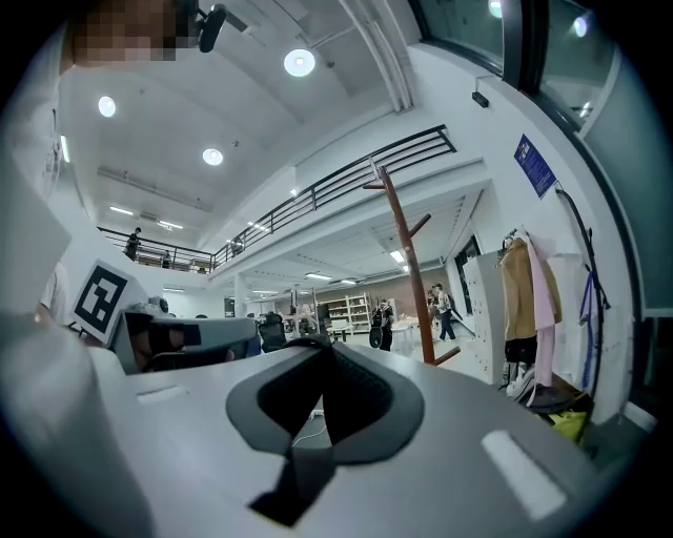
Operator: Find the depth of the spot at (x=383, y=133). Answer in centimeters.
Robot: about 255.2 centimeters
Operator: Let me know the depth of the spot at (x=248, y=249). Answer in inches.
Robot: about 143.4 inches
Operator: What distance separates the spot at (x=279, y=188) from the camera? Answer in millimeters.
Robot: about 4574 millimeters
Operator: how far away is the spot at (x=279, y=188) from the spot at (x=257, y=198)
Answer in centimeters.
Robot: about 90.9 centimeters
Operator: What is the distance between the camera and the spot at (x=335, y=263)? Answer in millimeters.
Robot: about 4919 millimeters
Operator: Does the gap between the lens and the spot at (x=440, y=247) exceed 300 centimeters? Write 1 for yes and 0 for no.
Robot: 1
